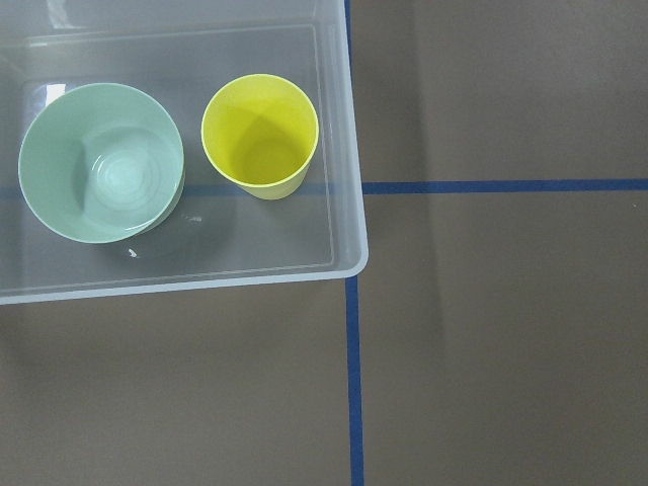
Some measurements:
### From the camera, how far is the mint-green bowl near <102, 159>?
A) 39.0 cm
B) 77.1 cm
A

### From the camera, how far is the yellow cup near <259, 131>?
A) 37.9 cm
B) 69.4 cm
A

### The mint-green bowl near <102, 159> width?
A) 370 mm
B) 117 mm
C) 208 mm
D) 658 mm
B

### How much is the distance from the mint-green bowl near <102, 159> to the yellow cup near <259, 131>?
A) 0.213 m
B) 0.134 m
B

